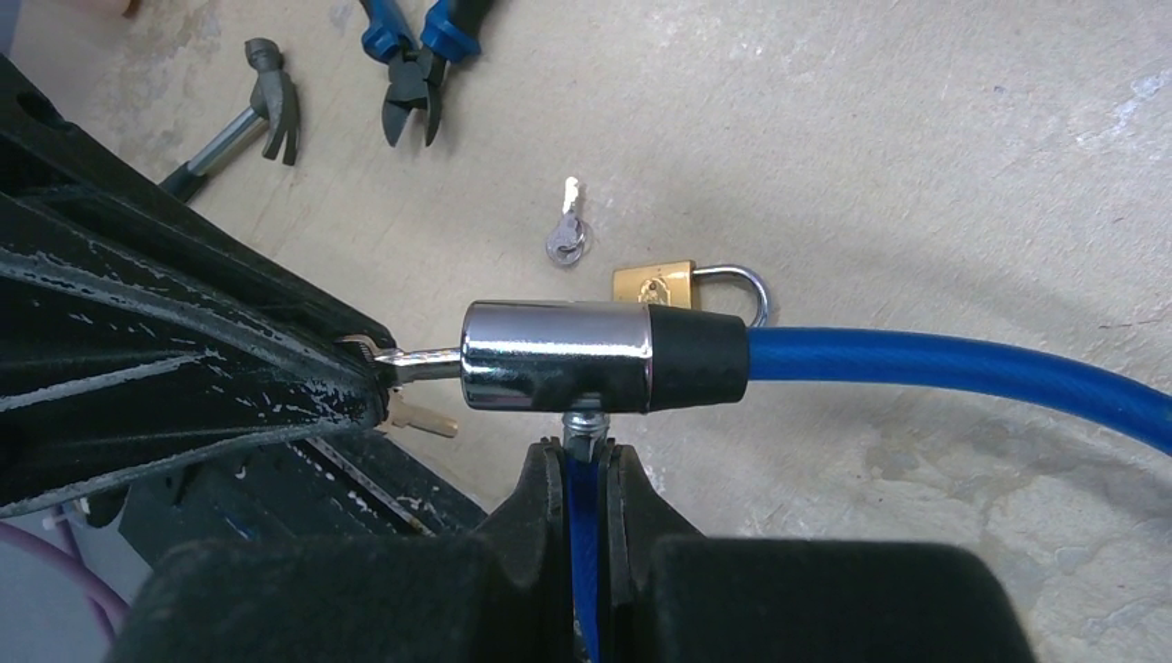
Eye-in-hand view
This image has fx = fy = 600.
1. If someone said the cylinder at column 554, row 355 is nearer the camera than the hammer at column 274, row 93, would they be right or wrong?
Right
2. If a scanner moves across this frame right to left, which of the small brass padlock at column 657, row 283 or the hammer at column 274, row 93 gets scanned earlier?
The small brass padlock
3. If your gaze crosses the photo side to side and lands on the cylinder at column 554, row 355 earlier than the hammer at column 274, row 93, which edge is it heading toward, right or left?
Left
